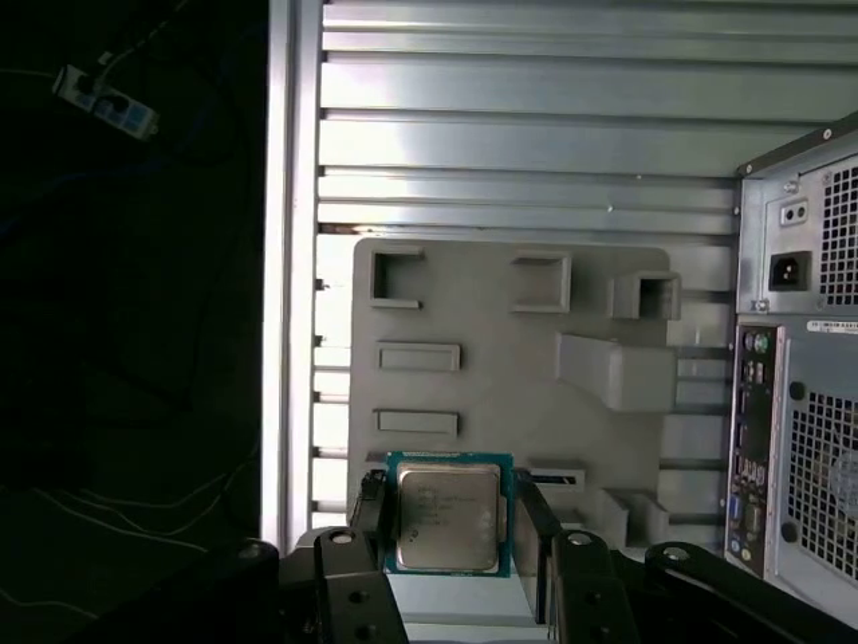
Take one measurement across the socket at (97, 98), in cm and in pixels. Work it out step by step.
Actual size: about 25.0 cm
Endpoints: (58, 77), (156, 130)
Size in the image = sqrt((156 - 58)^2 + (130 - 77)^2) = 111 px
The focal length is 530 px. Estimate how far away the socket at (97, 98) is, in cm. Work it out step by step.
Distance = focal length * actual size / size in the image = 530 * 25.0 / 111 = 119.4 cm
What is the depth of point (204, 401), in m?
1.234
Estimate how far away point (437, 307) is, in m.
0.367
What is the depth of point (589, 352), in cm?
28.6
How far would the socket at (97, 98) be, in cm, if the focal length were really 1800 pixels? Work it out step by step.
Distance = focal length * actual size / size in the image = 1800 * 25.0 / 111 = 405.4 cm
